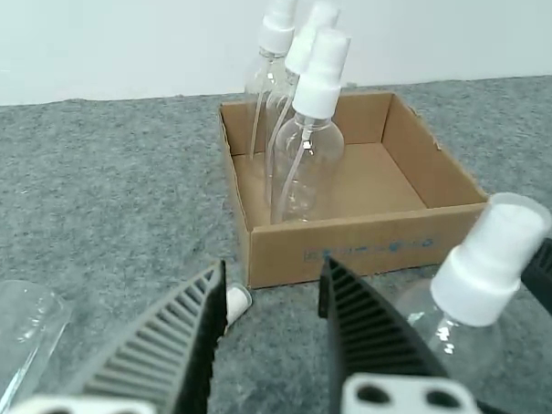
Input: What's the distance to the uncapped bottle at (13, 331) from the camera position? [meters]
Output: Roughly 0.244 m.
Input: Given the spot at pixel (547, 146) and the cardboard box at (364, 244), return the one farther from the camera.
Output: The spot at pixel (547, 146).
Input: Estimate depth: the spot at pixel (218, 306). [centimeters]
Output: Roughly 11.4 cm.
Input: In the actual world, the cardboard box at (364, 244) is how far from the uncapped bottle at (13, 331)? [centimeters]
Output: Roughly 21.8 cm.
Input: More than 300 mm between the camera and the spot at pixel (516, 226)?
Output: No.
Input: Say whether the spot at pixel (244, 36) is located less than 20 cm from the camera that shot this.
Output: No.
